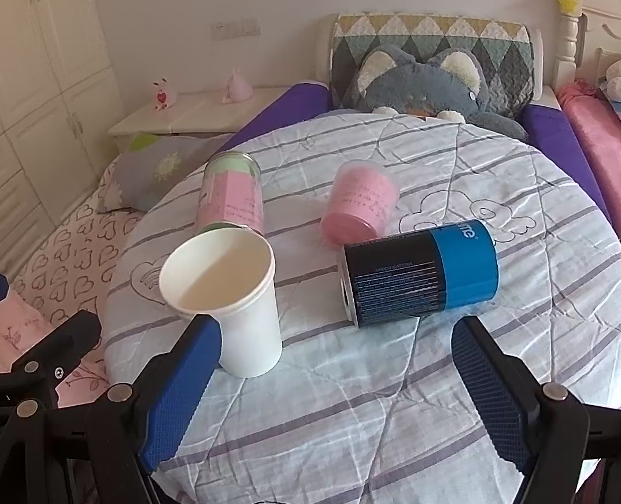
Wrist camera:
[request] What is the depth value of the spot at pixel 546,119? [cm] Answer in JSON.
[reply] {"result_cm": 75.3}
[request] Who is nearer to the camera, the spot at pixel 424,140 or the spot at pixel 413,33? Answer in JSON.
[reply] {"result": "spot at pixel 424,140"}
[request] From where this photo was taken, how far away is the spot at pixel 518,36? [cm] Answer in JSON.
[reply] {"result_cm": 81.2}
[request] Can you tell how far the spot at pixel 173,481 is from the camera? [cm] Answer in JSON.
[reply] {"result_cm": 20.5}
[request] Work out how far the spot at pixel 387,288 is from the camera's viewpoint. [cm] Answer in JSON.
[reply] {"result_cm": 23.4}
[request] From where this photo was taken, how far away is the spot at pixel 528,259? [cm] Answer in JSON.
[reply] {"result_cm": 28.2}
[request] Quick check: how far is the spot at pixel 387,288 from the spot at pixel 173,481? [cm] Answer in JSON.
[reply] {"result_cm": 20.9}
